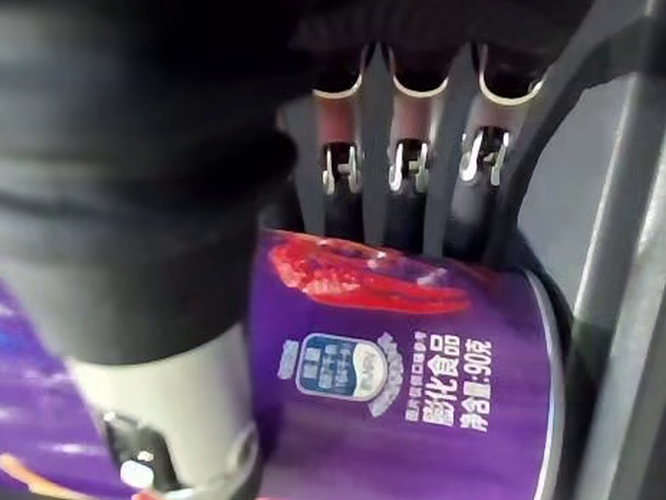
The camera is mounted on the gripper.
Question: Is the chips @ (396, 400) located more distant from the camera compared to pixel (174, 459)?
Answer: Yes

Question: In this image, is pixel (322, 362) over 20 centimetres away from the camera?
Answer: No

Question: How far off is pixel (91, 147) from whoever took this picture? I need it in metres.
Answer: 0.045

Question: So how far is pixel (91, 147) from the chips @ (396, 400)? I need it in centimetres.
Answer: 9.4

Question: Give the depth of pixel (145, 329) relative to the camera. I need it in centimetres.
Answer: 6.2

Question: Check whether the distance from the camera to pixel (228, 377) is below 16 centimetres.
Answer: Yes

